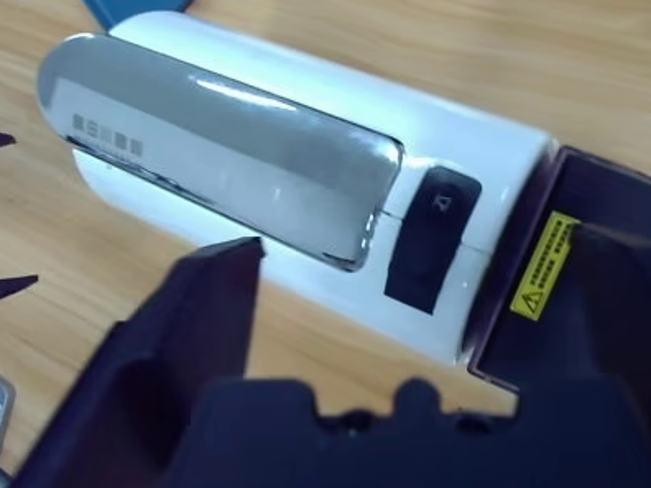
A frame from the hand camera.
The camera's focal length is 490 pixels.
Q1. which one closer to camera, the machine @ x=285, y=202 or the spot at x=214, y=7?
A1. the machine @ x=285, y=202

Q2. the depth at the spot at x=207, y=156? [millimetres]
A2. 199 millimetres

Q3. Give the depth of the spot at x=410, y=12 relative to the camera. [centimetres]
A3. 39.7 centimetres

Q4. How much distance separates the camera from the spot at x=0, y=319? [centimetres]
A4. 59.8 centimetres

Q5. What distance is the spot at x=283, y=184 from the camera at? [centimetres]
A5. 18.3 centimetres

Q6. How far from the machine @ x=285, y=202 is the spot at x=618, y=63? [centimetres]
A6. 28.6 centimetres

